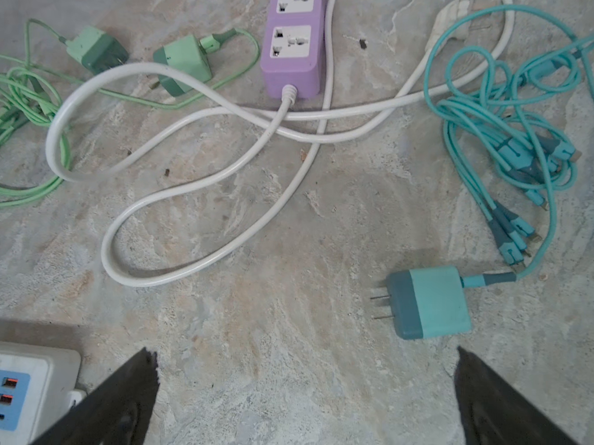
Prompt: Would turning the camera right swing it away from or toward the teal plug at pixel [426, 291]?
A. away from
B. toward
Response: B

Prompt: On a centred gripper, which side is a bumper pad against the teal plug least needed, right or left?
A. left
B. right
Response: A

